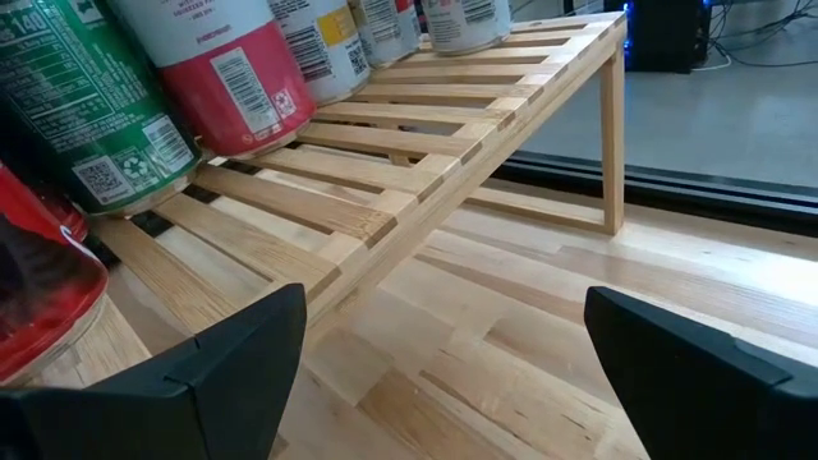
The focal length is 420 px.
The separation between the fingertips and the green can at 78,84 measures 17.5 cm.
Lining my fingers up with the red can at 214,44 takes a sideways move of 10.5 cm to the left.
Moving straight along its axis, the tool tip reaches the level of the red can at 214,44 after 11.2 cm.
Relative to where the jaws point in the wrist view, the red can at 214,44 is 7.0 cm up.
